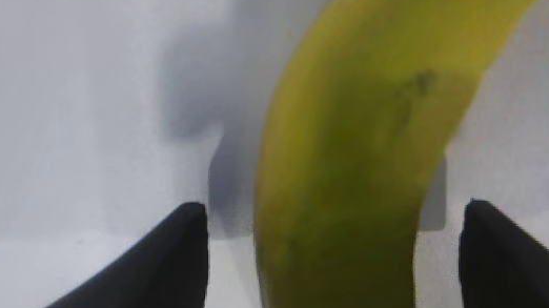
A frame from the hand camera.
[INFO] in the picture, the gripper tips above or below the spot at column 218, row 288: Above
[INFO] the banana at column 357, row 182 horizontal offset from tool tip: Right 3 mm
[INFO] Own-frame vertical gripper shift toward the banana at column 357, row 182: Up
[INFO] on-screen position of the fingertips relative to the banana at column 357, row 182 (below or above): Below
